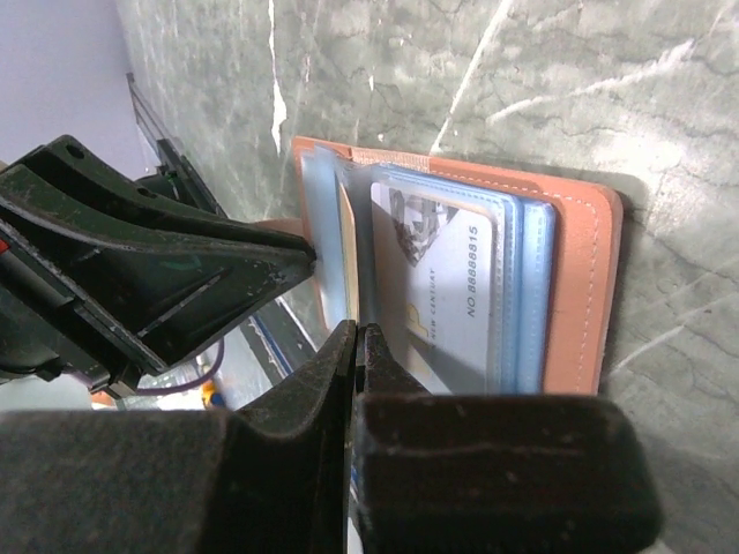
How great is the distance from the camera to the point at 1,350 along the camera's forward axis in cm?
18.6

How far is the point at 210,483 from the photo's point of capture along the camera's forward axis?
3.1 centimetres

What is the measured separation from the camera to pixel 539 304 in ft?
0.348

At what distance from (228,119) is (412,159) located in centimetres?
20.6

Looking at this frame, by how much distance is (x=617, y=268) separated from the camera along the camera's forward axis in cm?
9.5

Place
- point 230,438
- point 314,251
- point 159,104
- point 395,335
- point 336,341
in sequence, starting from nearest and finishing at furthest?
point 230,438 < point 336,341 < point 395,335 < point 314,251 < point 159,104

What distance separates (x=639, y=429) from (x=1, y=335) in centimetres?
22.5

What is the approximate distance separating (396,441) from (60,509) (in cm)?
2.2

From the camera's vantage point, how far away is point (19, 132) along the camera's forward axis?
0.603 meters

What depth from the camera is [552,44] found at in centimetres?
9.3

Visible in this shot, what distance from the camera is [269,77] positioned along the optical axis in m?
0.220

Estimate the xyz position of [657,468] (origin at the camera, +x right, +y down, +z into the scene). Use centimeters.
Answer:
(6.2, 4.3, 10.0)

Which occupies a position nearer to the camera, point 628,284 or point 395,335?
point 628,284

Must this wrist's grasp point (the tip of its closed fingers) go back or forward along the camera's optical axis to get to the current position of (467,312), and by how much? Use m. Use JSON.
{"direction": "back", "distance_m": 0.025}

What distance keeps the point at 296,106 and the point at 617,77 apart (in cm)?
15.1

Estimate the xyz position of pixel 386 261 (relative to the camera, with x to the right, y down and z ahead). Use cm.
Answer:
(0.3, -0.4, 15.8)

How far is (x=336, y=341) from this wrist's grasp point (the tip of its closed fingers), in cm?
2.9

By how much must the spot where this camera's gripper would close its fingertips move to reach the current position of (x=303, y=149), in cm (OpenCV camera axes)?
(-3.1, -7.2, 5.4)

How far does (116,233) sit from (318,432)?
0.153 metres

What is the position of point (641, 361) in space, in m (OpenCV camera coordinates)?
(0.056, 0.019, 0.096)

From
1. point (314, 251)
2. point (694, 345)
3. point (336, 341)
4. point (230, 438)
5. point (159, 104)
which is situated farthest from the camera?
point (159, 104)

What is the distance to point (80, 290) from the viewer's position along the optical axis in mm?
172

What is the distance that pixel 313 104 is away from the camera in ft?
0.623

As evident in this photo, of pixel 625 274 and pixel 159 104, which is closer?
pixel 625 274

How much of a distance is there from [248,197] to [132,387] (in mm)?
155

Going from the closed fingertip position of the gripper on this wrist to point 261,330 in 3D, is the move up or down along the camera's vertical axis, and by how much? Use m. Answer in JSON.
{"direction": "down", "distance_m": 0.029}

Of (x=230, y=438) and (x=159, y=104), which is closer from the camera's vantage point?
(x=230, y=438)
